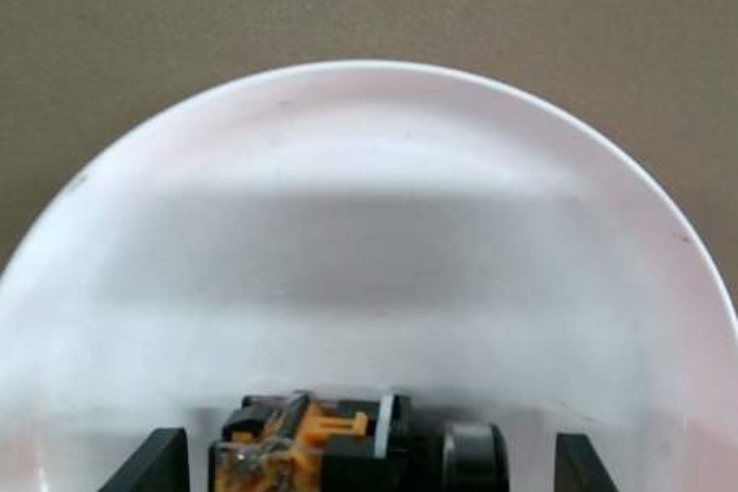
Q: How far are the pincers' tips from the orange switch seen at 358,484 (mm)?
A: About 27 mm
